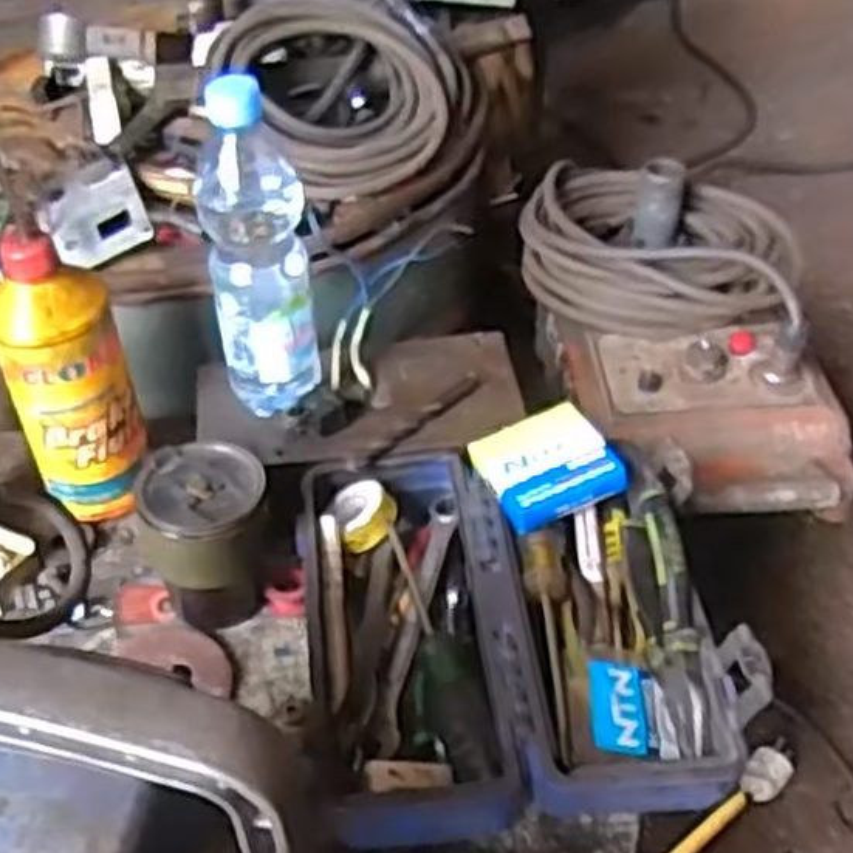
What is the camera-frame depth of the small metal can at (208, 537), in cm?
75.1
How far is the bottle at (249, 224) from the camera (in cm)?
72.4
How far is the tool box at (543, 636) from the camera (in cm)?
68.2
